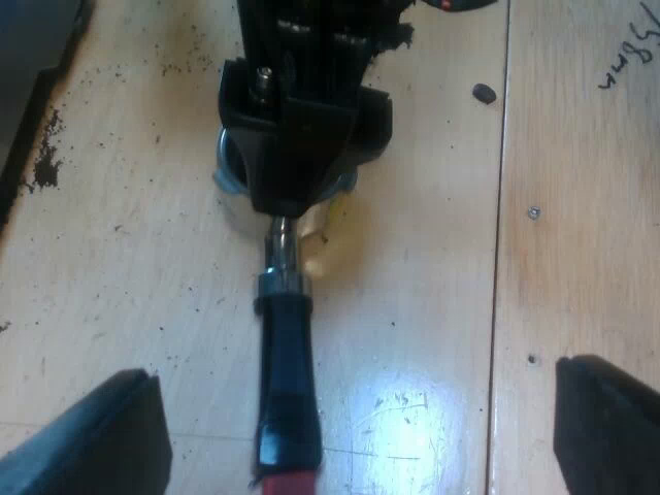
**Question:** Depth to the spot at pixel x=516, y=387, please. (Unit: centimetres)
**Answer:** 26.8 centimetres.

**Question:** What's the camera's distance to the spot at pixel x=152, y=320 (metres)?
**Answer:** 0.288 metres.

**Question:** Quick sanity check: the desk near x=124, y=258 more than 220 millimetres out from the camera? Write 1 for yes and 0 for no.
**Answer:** 1

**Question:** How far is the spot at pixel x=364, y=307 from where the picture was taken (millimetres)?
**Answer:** 285 millimetres.

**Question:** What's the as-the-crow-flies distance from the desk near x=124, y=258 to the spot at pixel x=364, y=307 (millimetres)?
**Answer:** 117 millimetres.

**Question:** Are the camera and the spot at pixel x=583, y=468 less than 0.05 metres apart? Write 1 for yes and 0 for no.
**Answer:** 0

